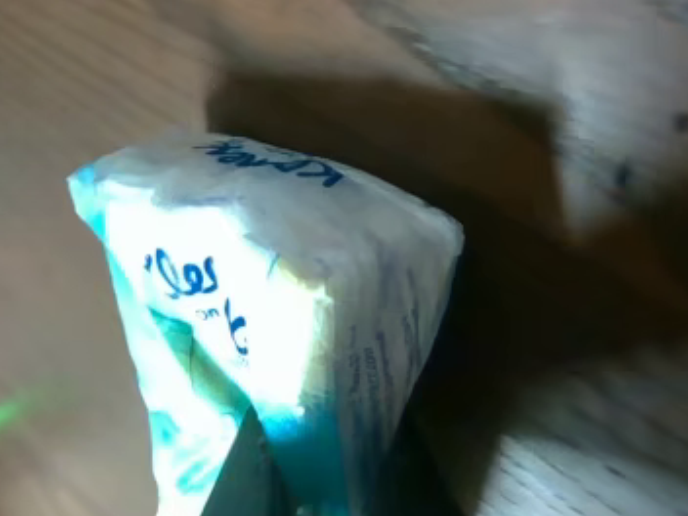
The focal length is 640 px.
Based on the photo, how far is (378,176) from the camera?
0.289 ft

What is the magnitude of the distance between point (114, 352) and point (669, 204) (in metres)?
0.140

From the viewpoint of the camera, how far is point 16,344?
21.3 cm

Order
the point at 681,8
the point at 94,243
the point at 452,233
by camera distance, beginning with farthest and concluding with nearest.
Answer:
the point at 94,243, the point at 452,233, the point at 681,8

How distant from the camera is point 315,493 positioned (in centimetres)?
7.6

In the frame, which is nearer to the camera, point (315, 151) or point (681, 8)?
point (681, 8)

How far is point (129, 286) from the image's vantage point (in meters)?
0.086

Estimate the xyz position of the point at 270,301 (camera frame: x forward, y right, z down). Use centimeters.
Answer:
(6.9, -0.8, 0.5)

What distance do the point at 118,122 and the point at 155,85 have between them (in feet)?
0.054

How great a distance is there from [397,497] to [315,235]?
0.029 meters

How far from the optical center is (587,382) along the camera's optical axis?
82mm

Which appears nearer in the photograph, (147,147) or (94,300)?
(147,147)

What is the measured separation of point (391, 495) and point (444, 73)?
0.048m

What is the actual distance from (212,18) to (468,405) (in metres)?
0.070

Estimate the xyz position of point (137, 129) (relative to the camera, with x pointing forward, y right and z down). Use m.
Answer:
(0.117, -0.039, -0.024)

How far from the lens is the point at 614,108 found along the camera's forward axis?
6.6cm

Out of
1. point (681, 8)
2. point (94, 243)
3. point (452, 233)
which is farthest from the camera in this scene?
point (94, 243)

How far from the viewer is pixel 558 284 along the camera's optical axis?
79mm

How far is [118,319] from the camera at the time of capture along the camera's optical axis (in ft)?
0.512

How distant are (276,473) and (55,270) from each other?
0.118 meters

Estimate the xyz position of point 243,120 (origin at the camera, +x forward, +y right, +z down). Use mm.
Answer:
(99, -16, -22)

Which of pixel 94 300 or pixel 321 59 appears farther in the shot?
pixel 94 300

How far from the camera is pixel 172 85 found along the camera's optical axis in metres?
0.105
